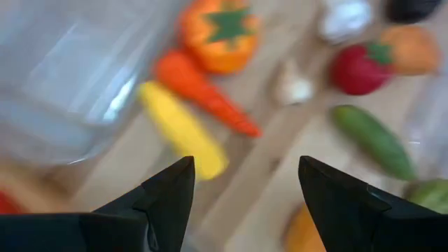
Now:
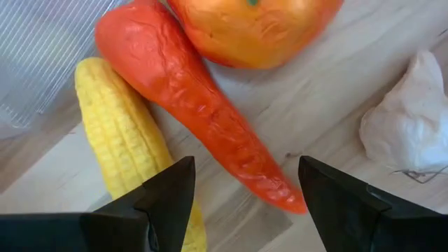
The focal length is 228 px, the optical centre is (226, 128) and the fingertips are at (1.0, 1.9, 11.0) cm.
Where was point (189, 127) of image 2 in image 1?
[204, 107]
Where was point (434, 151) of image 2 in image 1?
[297, 92]
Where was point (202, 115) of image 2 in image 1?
[210, 100]
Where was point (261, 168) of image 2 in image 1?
[238, 117]
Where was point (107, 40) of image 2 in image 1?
[163, 72]
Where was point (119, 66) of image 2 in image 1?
[169, 84]
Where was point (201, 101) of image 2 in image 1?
[208, 93]
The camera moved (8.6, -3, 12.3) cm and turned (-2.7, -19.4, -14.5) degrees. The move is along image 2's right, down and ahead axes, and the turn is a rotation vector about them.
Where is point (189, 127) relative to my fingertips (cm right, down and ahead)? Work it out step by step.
Match in image 1: (204, 107)
Lens distortion: small
With the camera's turn undone = (204, 107) rotated by (2.7, 19.4, 14.5) degrees = (289, 100)
Parallax in x = 289 - 189 = 100 px
Pixels from centre = 289 - 226 = 63 px
Depth = (focal length × move right - pixels from centre × move ahead) / parallax = (228 × 8.6 - 63 × 12.3) / 100 = (1960.8 - 774.9) / 100 = 1185.9 / 100 = 11.9 cm
Right of the camera = (x - centre x) × depth / focal length = (189 - 226) × 11.9 / 228 = -1.9 cm
Down from the camera = (y - centre y) × depth / focal length = (127 - 128) × 11.9 / 228 = -0.1 cm
Offset = (right, down, depth) - fingertips = (-1.9, -0.1, 11.9) - (1.0, 1.9, 11.0) = (-2.9, -2.0, 0.9) cm
Between the fingers? maybe
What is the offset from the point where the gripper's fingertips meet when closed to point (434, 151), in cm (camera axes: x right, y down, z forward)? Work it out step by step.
Match in image 1: (297, 92)
Lens distortion: small
With the camera's turn undone = (297, 92) rotated by (2.7, 19.4, 14.5) degrees = (407, 107)
Parallax in y = 107 - 151 = -44 px
Pixels from centre = 107 - 128 = -21 px
Depth = (focal length × move down - pixels from centre × move ahead) / parallax = (228 × (-3) - (-21) × 12.3) / (-44) = (-684 - (-258.3)) / (-44) = -425.7 / (-44) = 9.7 cm
Right of the camera ≈ 9.0 cm
Down from the camera ≈ 1.0 cm
Offset = (right, down, depth) - fingertips = (9.0, 1.0, 9.7) - (1.0, 1.9, 11.0) = (8.0, -0.9, -1.3) cm
Between the fingers? no
